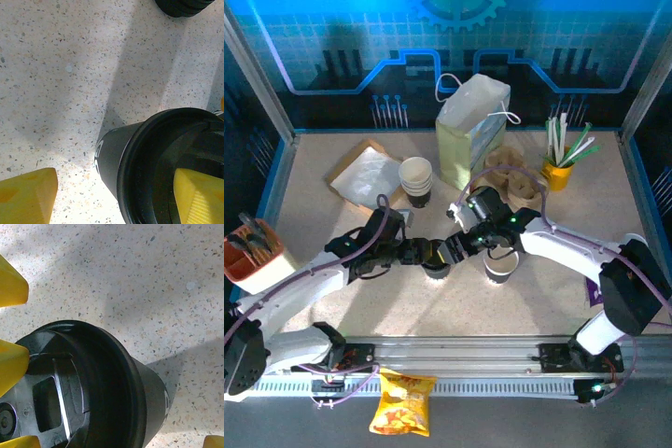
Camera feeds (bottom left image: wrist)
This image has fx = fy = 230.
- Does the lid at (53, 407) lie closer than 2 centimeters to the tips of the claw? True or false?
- False.
